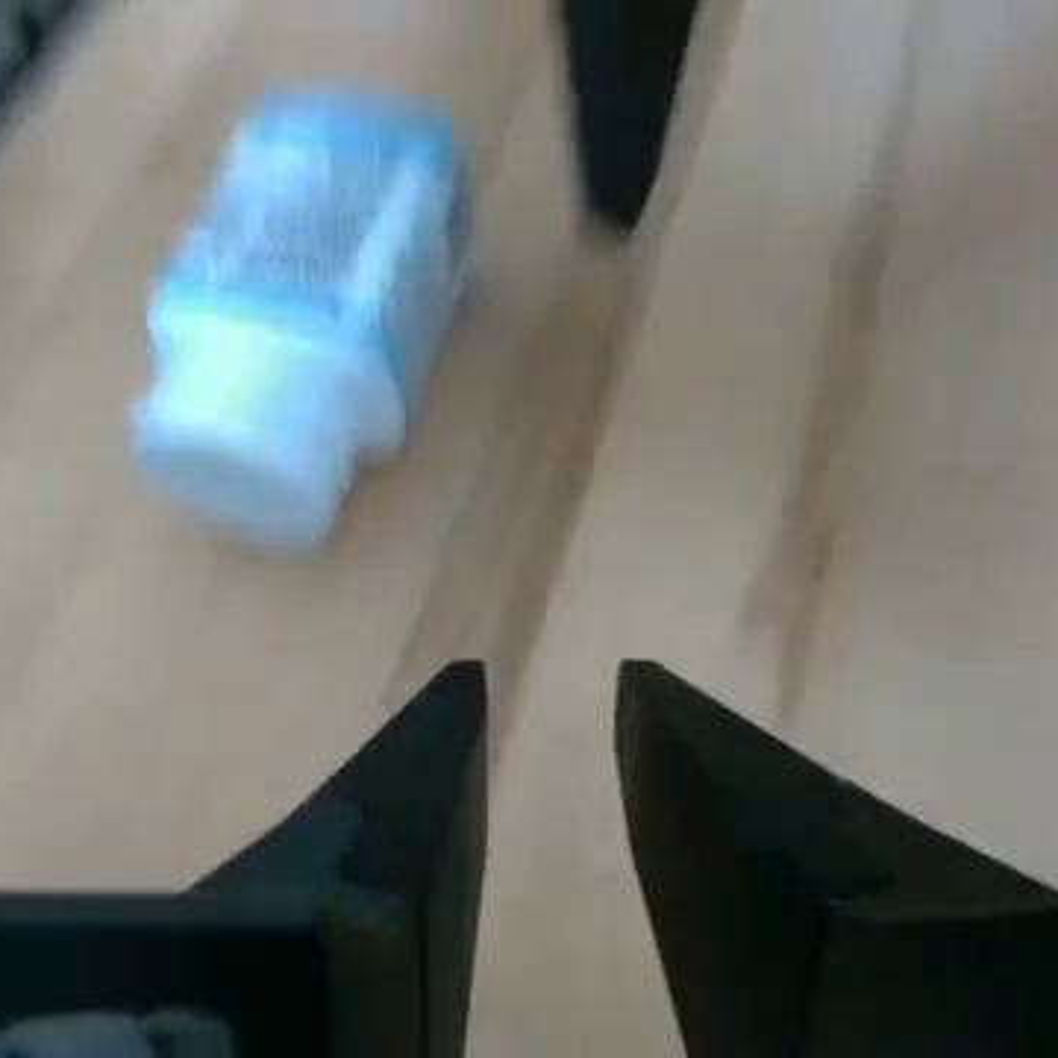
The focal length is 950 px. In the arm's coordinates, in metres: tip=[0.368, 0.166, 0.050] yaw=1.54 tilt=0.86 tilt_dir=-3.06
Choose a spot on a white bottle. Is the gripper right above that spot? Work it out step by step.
White bottle: pixel (307, 295)
Spot straight below the gripper: (564, 809)
Gap right in the image ≈ -0.042 m
Gap up in the image ≈ 0.086 m
Image right, in the arm's axes = (cos(yaw), sin(yaw)) = (cos(1.54), sin(1.54)) = (0.031, 1.000)
Image up, in the arm's axes = (-sin(yaw), cos(yaw)) = (-1.000, 0.031)
Move = gap right × image right + gap up × image up = -0.042 × (0.031, 1.000) + 0.086 × (-1.000, 0.031) = (-0.087, -0.039) m
New position = tip + move = (0.368, 0.166) + (-0.087, -0.039) = (0.281, 0.127) m
Distance to move = √((-0.087)² + (-0.039)²) = 0.095 m
Lined up (within 0.02 m)? 0.095 ≥ 0.02, so no
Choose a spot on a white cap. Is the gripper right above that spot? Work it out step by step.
White cap: pixel (248, 445)
Spot straight below the gripper: (564, 809)
Gap right in the image ≈ -0.051 m
Gap up in the image ≈ 0.056 m
Image right, in the arm's axes = (cos(yaw), sin(yaw)) = (cos(1.54), sin(1.54)) = (0.031, 1.000)
Image up, in the arm's axes = (-sin(yaw), cos(yaw)) = (-1.000, 0.031)
Move = gap right × image right + gap up × image up = -0.051 × (0.031, 1.000) + 0.056 × (-1.000, 0.031) = (-0.058, -0.049) m
New position = tip + move = (0.368, 0.166) + (-0.058, -0.049) = (0.310, 0.117) m
Distance to move = √((-0.058)² + (-0.049)²) = 0.076 m
Lined up (within 0.02 m)? 0.076 ≥ 0.02, so no
